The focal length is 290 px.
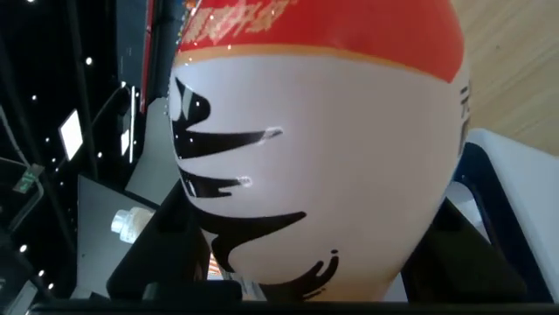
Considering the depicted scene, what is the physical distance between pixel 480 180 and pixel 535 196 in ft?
0.056

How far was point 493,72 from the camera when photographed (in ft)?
0.660

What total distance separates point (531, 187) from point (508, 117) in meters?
0.099

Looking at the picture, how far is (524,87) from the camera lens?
0.177 meters

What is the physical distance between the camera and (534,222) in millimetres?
95

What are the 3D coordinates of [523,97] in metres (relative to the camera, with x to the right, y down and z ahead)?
(0.151, -0.038, 0.176)

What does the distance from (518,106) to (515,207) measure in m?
0.115

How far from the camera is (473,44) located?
0.740ft

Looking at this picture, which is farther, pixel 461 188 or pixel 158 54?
pixel 158 54

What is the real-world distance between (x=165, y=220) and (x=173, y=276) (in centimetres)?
2.1

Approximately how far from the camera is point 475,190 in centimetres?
11.3

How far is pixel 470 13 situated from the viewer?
0.238 metres

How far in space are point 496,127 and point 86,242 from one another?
80.3cm

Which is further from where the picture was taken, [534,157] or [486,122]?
[486,122]

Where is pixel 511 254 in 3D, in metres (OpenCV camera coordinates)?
(0.079, 0.032, 0.097)

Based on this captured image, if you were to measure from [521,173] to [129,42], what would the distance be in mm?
2264

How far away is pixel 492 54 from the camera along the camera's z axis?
0.207 metres

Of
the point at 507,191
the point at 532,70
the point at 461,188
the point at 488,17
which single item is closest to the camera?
the point at 507,191

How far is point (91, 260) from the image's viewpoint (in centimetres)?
71.7

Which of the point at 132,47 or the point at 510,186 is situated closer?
the point at 510,186

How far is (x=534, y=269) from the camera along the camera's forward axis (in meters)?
0.090

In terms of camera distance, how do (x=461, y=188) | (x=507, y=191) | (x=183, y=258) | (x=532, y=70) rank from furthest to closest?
(x=532, y=70) → (x=461, y=188) → (x=507, y=191) → (x=183, y=258)

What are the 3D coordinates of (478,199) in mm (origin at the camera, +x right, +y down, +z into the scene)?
(77, 16, 110)
